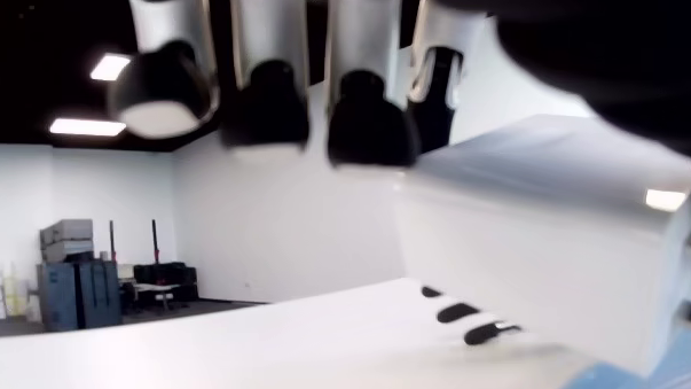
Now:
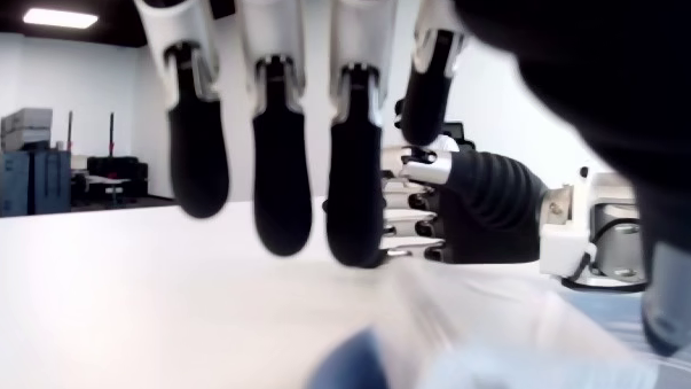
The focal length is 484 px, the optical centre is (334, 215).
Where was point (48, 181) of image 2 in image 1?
[96, 292]
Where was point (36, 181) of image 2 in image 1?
[83, 292]
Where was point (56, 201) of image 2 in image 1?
[106, 310]
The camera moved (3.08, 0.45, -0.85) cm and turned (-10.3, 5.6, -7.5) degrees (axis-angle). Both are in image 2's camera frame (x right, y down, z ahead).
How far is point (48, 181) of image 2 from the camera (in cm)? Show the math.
In image 1: (96, 292)
Lens distortion: too large to triangulate
Depth by eye ~ 347.3 cm
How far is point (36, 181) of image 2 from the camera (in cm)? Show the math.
In image 1: (83, 292)
Lens distortion: too large to triangulate
Depth by eye ~ 338.1 cm
